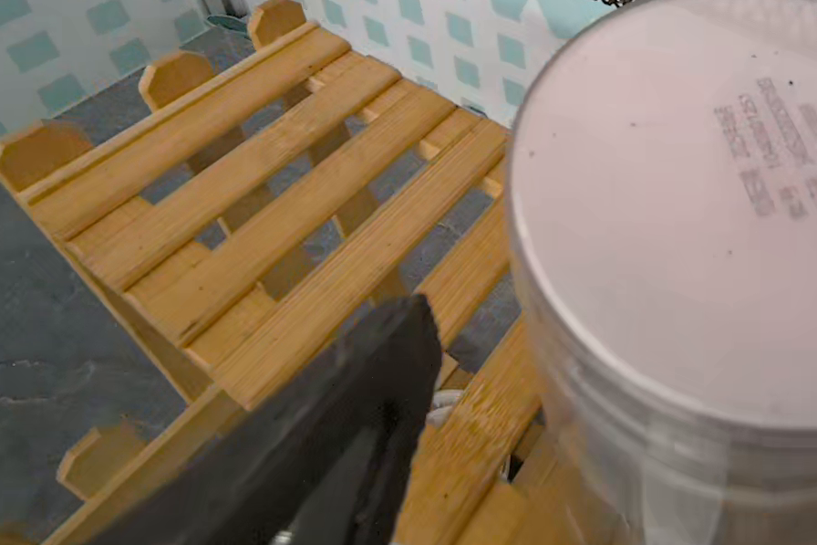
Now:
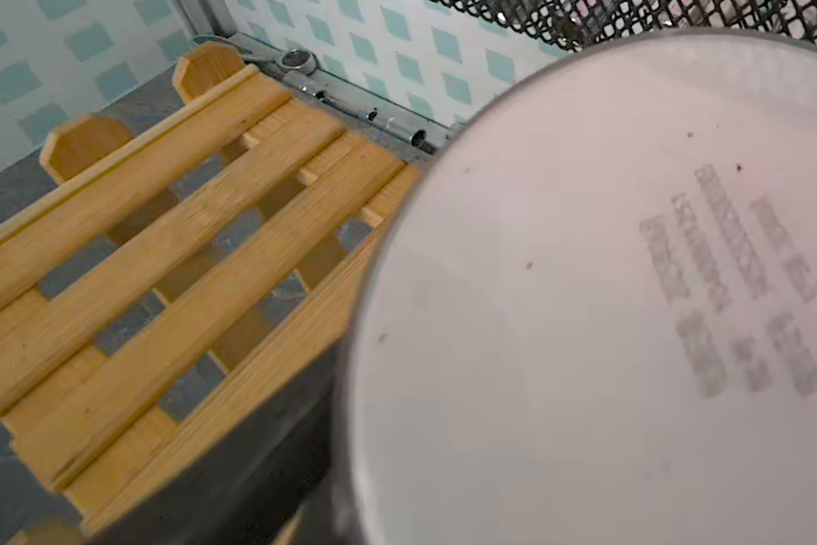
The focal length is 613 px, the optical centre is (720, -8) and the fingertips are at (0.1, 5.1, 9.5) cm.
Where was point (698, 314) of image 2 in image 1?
[755, 168]
